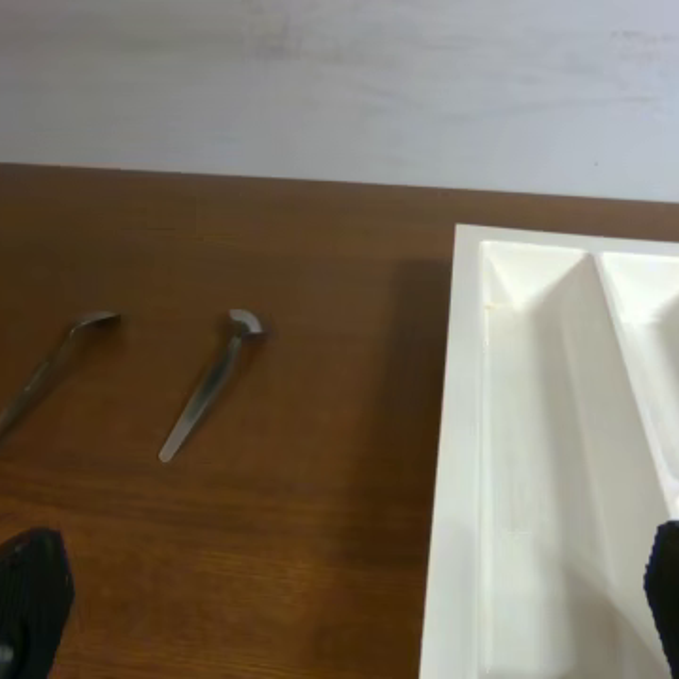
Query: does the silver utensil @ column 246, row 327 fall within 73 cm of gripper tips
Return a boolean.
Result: true
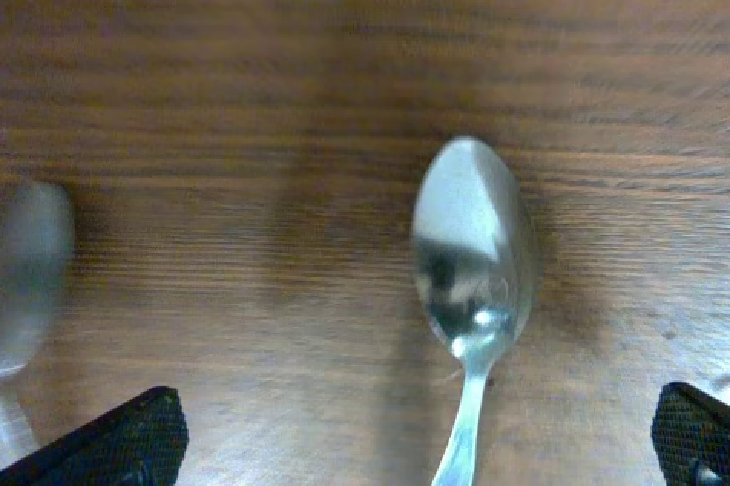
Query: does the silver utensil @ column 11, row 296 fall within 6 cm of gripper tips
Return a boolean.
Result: false
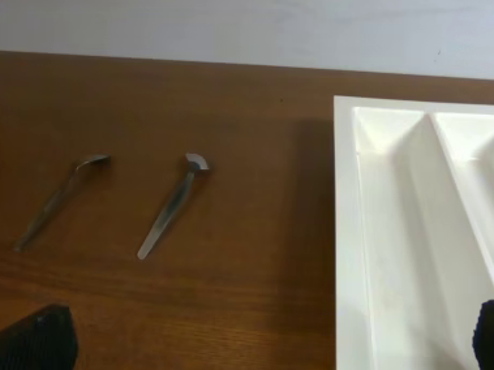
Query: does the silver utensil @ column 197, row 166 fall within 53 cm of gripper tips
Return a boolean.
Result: true
